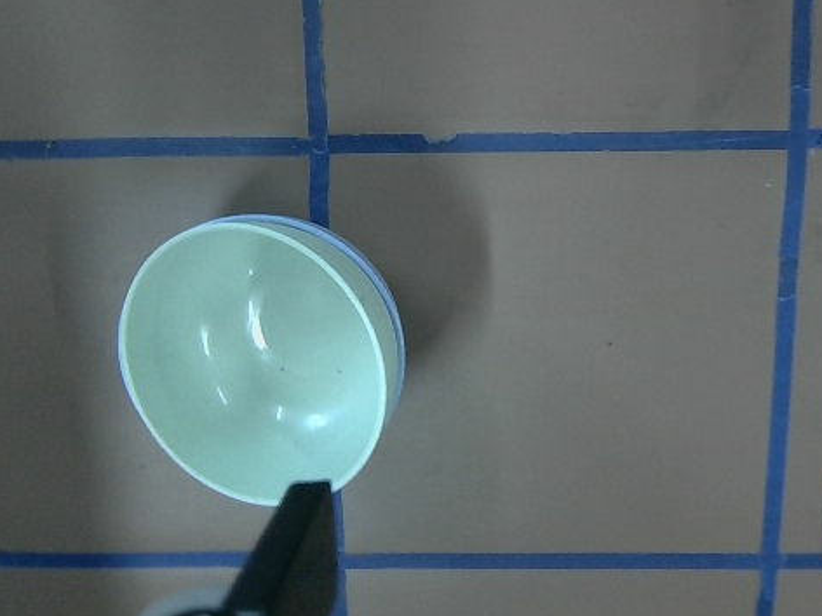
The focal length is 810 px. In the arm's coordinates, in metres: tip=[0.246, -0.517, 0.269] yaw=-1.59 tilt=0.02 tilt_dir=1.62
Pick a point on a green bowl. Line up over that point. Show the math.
Green bowl: pixel (262, 334)
Going straight down, the gripper lands at: (548, 255)
Error right in the image ≈ -0.155 m
Error up in the image ≈ -0.040 m
Image right, in the arm's axes = (cos(yaw), sin(yaw)) = (cos(-1.59), sin(-1.59)) = (-0.019, -1.000)
Image up, in the arm's axes = (-sin(yaw), cos(yaw)) = (1.000, -0.019)
Move = error right · image right + error up · image up = -0.155 · (-0.019, -1.000) + (-0.040) · (1.000, -0.019) = (-0.037, 0.156) m
New position = tip + move = (0.246, -0.517) + (-0.037, 0.156) = (0.209, -0.361) m
Distance to move = √((-0.037)² + 0.156²) = 0.160 m
Lined up to begin with (within 0.02 m)? 0.160 ≥ 0.02, so no
